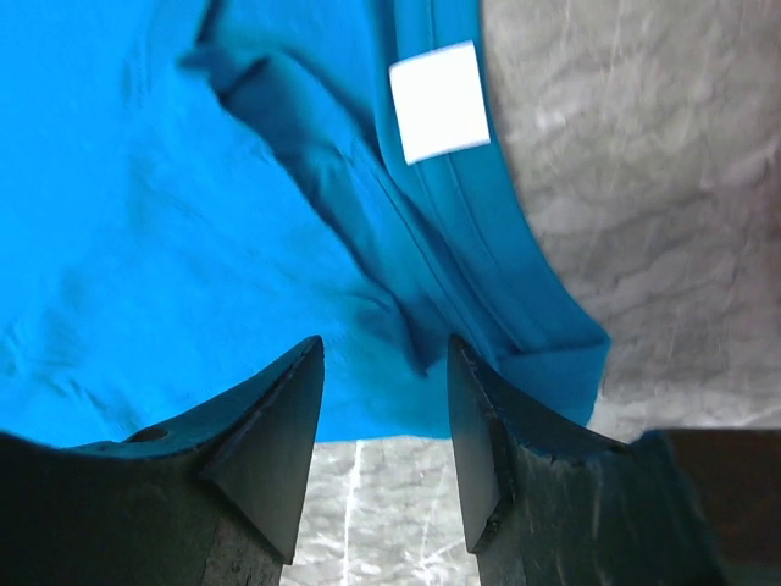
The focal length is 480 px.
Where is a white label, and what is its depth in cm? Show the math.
Pixel: (435, 86)
Edge pixels: (429, 53), (449, 152)
Size in pixels = √((449 − 429)² + (152 − 53)²) = 101 px
Actual size ≈ 2.6 cm
Distance from the camera = focal length × actual size / size in pixels = 480 × 2.6 / 101 = 12.4 cm
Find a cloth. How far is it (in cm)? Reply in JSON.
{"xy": [215, 204], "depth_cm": 16.1}
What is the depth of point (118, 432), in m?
0.230
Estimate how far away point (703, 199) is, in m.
0.122
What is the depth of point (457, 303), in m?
0.150
